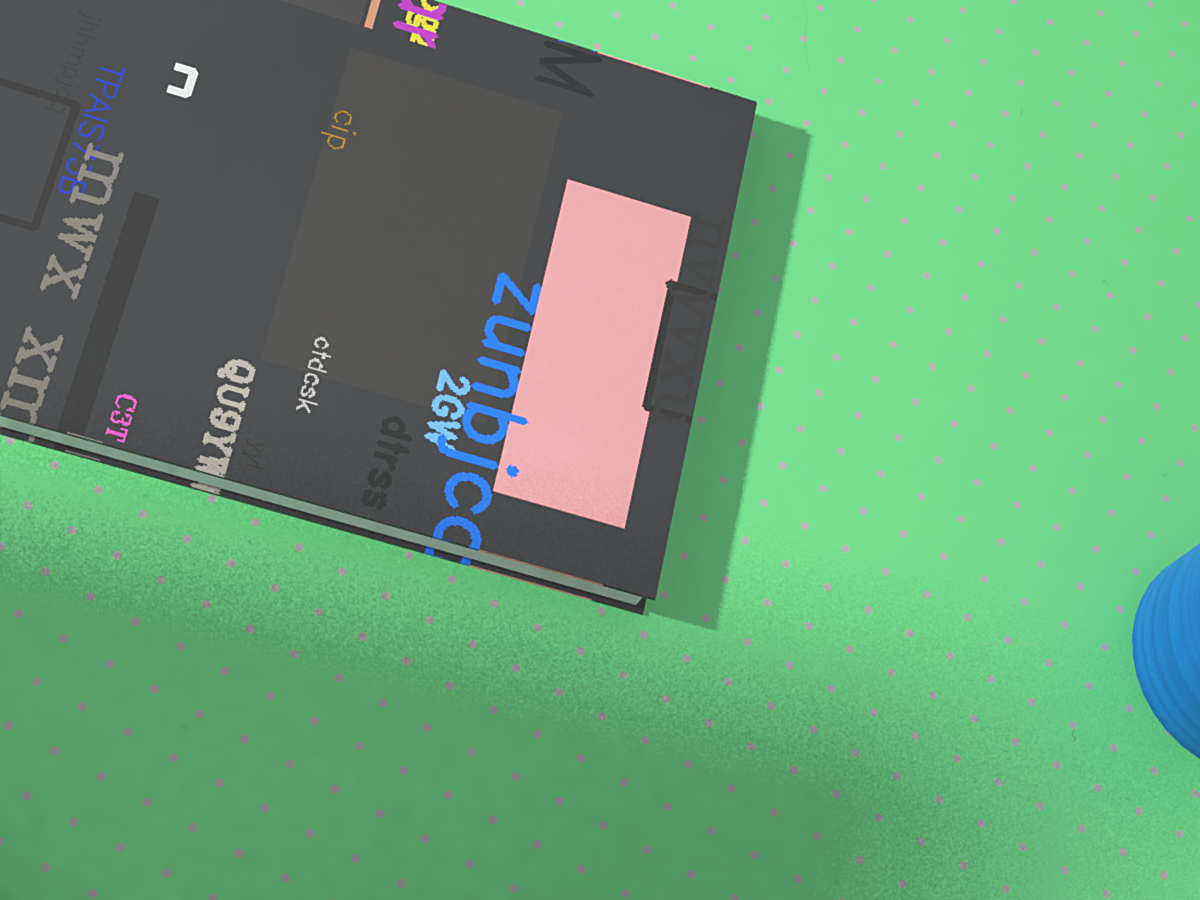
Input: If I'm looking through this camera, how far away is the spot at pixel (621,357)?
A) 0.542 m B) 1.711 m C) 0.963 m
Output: A
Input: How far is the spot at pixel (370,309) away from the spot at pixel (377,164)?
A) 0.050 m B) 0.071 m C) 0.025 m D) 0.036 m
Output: D
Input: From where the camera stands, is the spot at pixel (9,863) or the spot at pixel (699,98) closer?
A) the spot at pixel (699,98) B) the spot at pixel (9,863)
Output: B
